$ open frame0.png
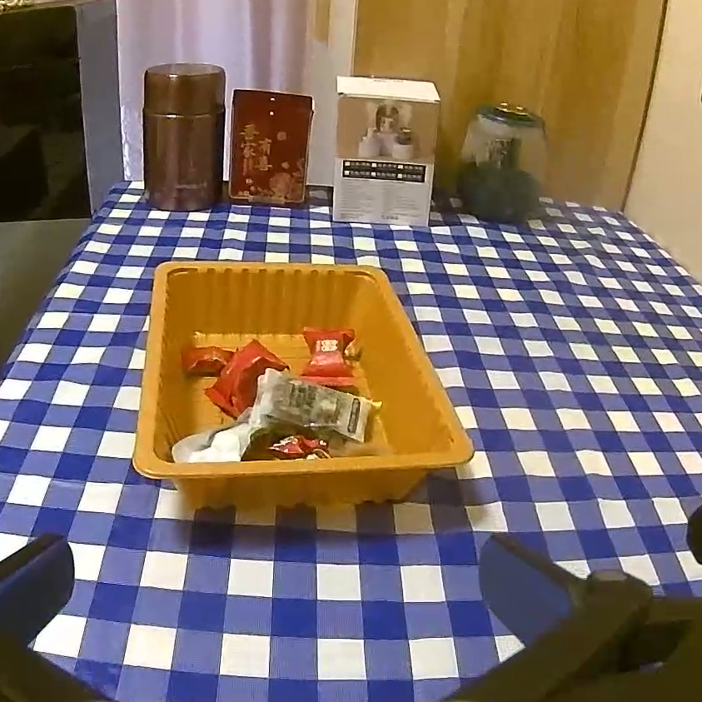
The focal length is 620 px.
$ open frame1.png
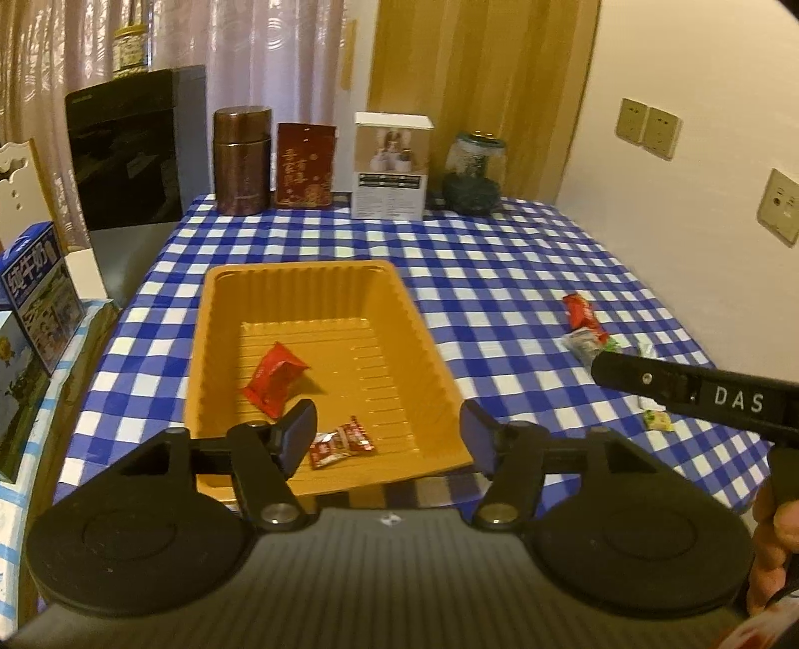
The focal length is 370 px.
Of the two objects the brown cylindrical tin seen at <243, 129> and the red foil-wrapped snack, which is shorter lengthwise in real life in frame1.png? The red foil-wrapped snack
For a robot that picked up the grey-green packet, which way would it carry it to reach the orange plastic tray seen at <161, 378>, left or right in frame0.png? Left
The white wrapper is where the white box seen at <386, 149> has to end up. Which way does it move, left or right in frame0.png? Left
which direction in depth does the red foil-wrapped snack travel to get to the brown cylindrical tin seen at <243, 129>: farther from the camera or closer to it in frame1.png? Farther
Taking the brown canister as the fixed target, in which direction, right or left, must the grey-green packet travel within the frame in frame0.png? Left
